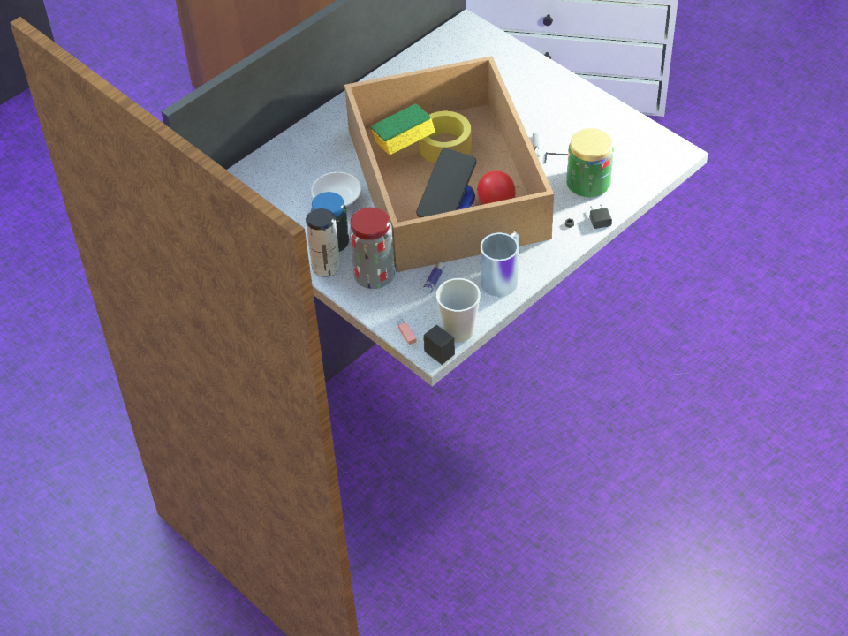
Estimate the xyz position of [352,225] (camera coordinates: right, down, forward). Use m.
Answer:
(-0.126, -0.163, 2.705)

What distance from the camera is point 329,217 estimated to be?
2737 mm

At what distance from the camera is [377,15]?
3121mm

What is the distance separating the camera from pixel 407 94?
9.959 ft

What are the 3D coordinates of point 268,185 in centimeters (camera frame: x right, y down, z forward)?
(-30.2, -25.9, 298.6)

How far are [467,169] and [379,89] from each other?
265 mm

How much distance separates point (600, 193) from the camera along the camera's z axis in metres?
2.92

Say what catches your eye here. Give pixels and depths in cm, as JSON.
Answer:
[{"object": "block", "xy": [439, 344], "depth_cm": 264.9}, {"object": "cup", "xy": [458, 307], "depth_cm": 272.6}]

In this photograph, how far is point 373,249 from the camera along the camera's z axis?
8.906 ft

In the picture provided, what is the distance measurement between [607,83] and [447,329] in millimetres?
1774

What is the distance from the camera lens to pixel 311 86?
308.8 centimetres

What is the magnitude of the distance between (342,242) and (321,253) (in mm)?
83

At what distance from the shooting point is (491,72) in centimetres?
302.2

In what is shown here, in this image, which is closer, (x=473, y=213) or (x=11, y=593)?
(x=473, y=213)

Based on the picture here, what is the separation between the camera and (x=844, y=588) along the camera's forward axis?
335.0 centimetres

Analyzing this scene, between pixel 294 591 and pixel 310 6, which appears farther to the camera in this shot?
pixel 310 6

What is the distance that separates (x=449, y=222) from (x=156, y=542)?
3.899ft

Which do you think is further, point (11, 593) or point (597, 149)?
point (11, 593)
